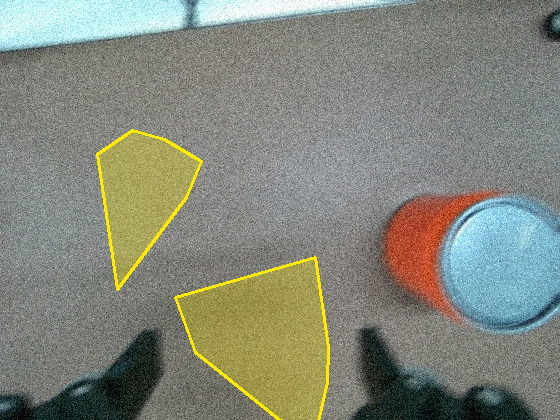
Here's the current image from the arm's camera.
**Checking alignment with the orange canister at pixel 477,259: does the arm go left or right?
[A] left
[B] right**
[B]

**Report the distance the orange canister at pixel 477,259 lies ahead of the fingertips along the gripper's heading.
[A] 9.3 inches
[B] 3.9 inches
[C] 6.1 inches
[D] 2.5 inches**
[A]

